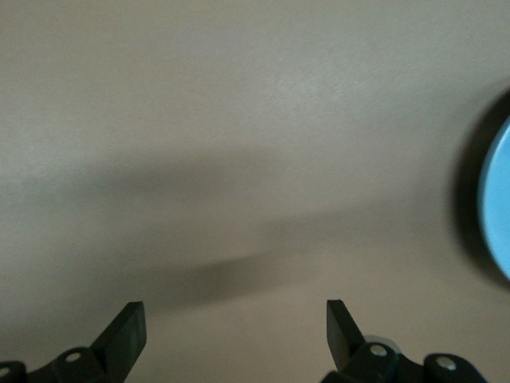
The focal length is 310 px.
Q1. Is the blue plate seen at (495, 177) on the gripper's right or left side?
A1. My answer: right.

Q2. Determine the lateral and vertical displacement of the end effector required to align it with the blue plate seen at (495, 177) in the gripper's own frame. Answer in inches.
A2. It's 7.8 in to the right and 2.5 in up.

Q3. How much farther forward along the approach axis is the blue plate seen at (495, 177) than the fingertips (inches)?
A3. 3.2 in or so.

